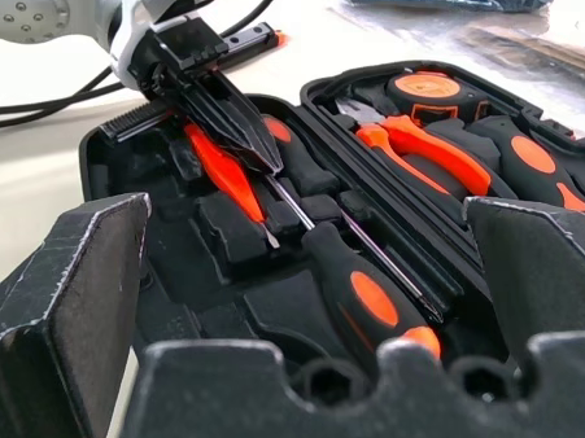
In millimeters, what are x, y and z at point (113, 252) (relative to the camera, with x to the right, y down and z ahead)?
(-28, 5, 79)

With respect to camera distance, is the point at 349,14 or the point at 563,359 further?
the point at 349,14

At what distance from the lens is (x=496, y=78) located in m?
0.466

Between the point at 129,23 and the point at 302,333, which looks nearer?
the point at 302,333

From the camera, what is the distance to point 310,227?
0.251 metres

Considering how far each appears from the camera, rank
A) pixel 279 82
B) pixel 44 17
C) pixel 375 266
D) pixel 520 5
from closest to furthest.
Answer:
1. pixel 375 266
2. pixel 44 17
3. pixel 279 82
4. pixel 520 5

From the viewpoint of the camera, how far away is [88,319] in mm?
68

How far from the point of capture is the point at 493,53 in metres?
0.490

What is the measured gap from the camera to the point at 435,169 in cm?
29.5

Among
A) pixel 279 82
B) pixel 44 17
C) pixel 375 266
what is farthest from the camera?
pixel 279 82

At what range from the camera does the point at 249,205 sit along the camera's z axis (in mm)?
261

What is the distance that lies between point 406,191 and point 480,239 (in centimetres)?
17.1

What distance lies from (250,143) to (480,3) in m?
0.403

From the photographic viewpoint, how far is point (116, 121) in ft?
1.004

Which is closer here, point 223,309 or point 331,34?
point 223,309

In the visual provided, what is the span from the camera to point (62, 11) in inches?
11.62

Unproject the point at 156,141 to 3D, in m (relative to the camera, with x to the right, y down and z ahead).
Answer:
(-0.083, -0.047, 0.307)

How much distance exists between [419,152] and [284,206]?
0.099 m

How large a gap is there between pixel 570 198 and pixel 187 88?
0.216 m

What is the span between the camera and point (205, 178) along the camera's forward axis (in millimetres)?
287

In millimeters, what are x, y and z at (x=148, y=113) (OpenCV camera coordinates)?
(-88, -65, 306)

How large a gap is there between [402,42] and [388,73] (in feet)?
0.579

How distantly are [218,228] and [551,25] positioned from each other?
45.6cm
